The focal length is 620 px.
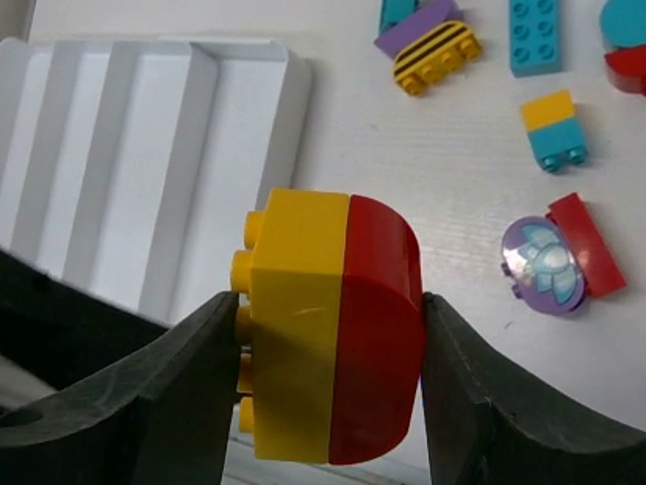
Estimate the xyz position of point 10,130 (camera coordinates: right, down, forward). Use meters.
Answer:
(-0.330, -0.118, 0.658)

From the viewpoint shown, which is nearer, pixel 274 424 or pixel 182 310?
pixel 274 424

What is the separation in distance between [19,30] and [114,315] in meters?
0.66

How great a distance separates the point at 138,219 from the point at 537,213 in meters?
0.35

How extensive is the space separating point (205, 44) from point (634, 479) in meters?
0.51

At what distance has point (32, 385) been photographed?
629 millimetres

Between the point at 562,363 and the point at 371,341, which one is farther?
the point at 562,363

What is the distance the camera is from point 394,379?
136 mm

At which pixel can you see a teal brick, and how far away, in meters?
(538, 22), 0.396 meters

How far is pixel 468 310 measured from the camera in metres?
0.42

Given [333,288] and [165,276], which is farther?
[165,276]

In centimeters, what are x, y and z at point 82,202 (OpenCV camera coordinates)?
(-21.7, -3.6, 56.3)

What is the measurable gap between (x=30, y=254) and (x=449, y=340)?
593 mm

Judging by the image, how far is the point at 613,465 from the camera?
43 millimetres

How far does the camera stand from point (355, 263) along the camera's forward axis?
12.5cm

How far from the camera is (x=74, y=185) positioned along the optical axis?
607 millimetres

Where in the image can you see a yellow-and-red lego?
[327, 327]

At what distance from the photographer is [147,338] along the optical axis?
0.667ft

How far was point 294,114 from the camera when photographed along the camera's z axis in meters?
0.48
